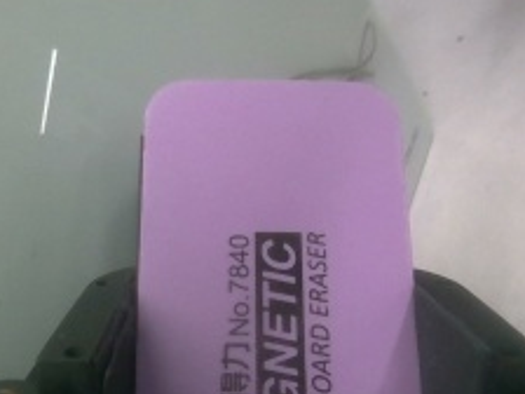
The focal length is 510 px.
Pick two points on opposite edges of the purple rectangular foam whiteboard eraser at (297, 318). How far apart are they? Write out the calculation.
Physical size ≈ 4.4 cm
Opposite edges: (139, 318), (411, 318)
Size in the image = 411 − 139 = 272 px
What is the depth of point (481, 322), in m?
0.073
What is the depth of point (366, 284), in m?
0.084
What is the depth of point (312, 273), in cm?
8.4
